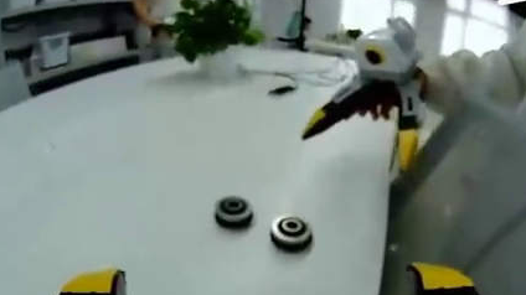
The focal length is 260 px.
- How much jaw opening does the small round metal wheel at <293, 236> require?
- about 0.042 m
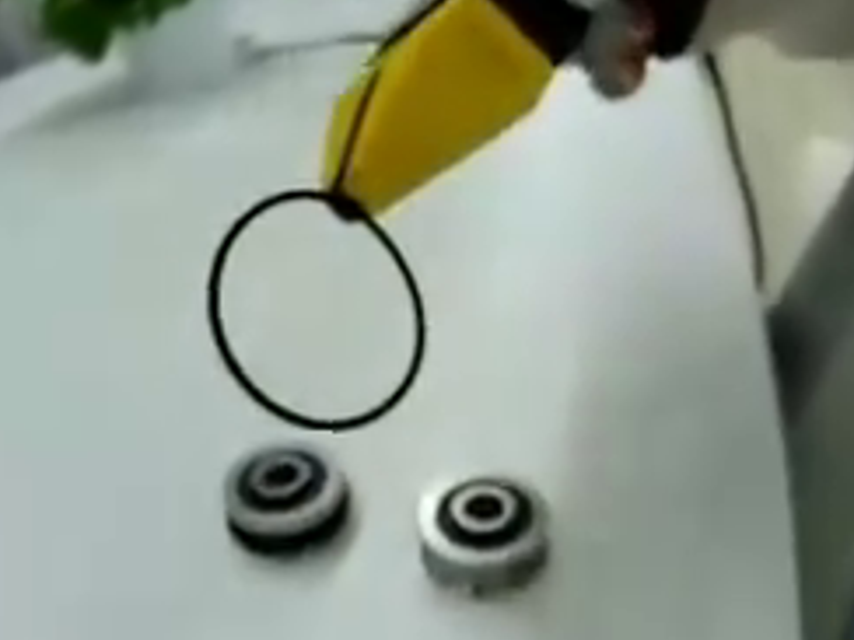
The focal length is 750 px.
- How much jaw opening does the small metal wheel at <281, 494> require?
- about 0.041 m
